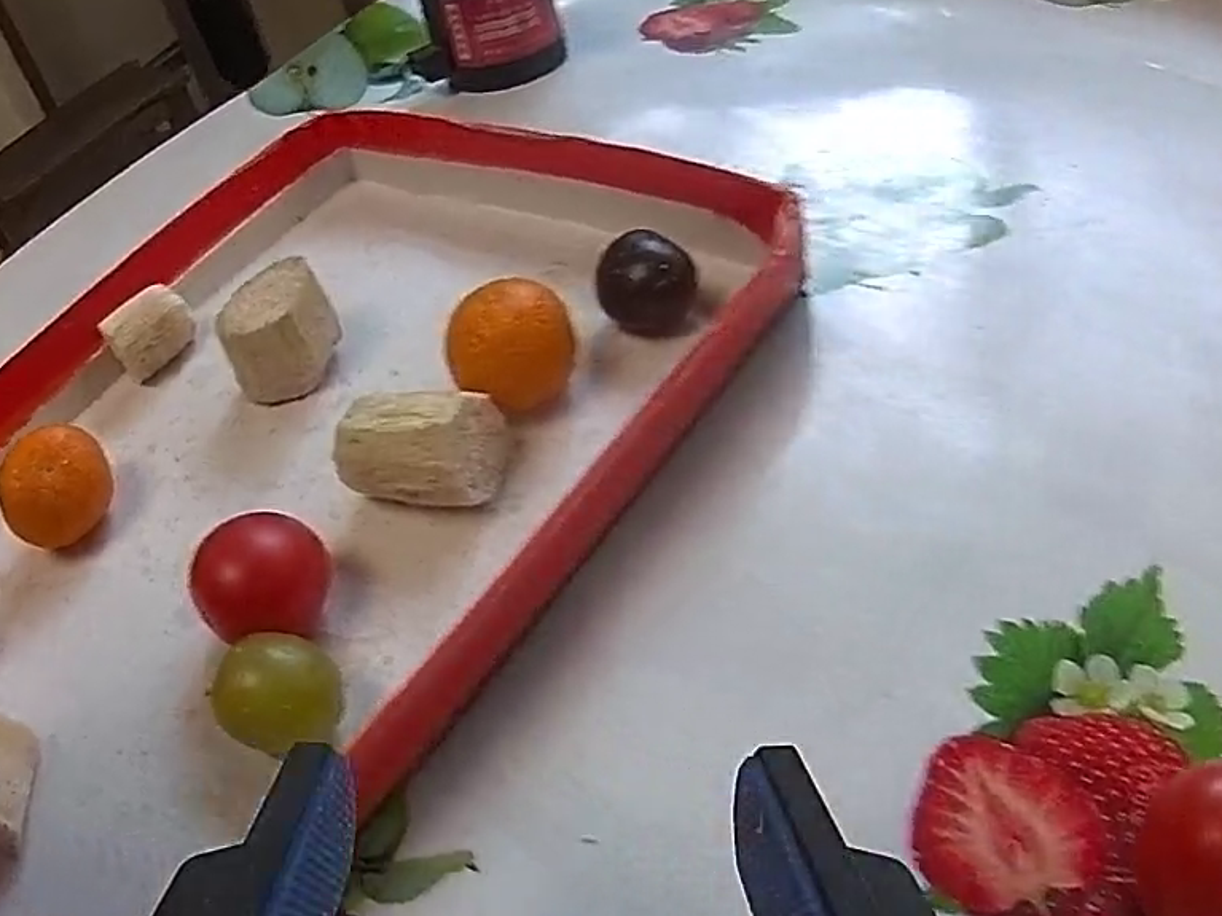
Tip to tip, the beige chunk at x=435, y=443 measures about 1.7 inches.
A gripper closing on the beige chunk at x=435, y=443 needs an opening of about 1.0 inches.
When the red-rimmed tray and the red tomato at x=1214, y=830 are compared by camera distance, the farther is the red-rimmed tray.
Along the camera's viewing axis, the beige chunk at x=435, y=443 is 8.8 inches out.
